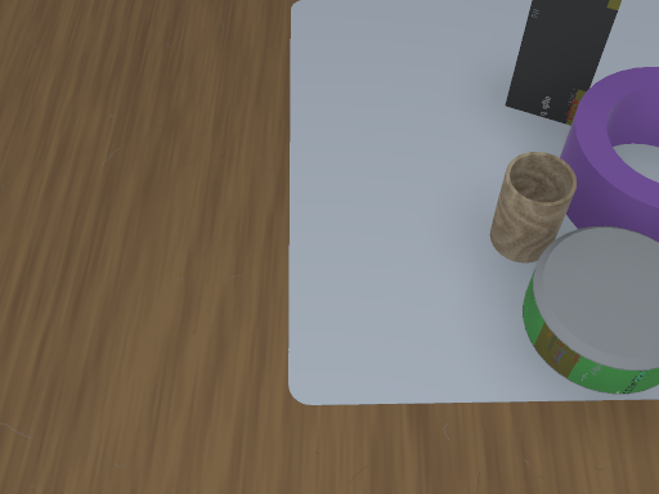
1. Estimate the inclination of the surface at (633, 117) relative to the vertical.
approximately 0 degrees
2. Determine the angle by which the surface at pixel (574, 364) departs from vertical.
approximately 0 degrees
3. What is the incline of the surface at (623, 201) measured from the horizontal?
approximately 89 degrees
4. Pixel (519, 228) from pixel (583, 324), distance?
approximately 6.6 cm
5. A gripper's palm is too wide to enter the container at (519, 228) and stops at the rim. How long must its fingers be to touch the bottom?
approximately 5.0 cm
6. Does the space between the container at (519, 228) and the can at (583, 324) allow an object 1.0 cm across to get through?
no
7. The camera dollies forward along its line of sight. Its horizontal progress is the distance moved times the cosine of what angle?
approximately 55 degrees
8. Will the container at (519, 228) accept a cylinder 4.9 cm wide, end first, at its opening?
no
